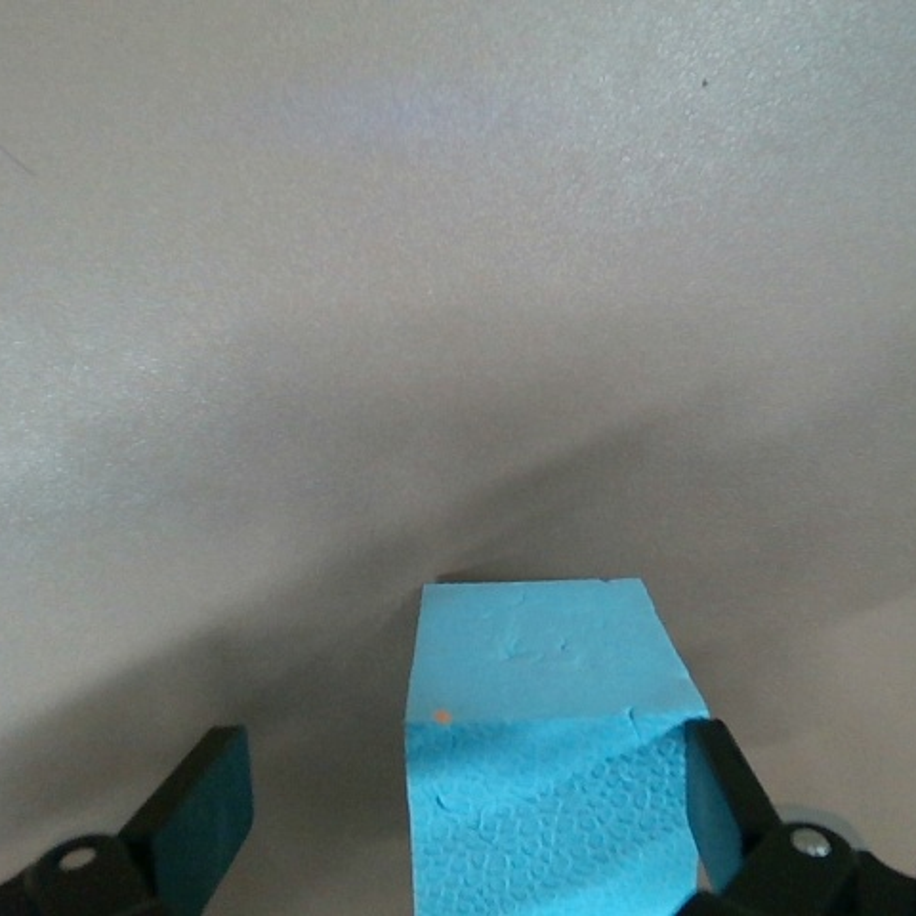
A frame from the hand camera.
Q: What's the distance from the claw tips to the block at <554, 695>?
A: 0.029 meters.
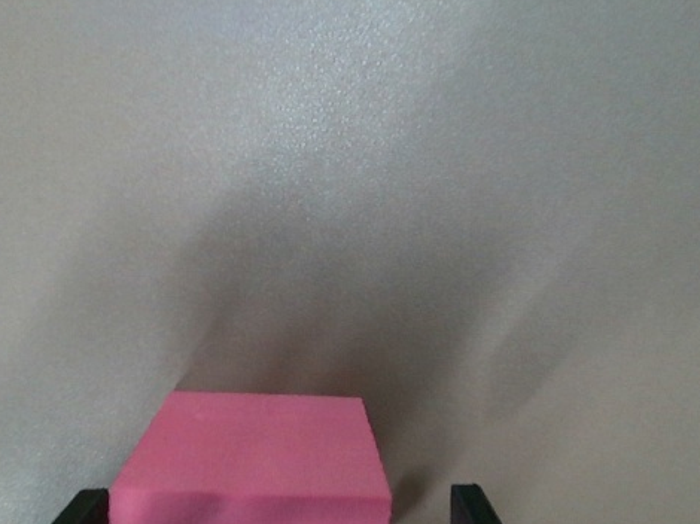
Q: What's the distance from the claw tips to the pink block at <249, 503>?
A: 0.049 meters.
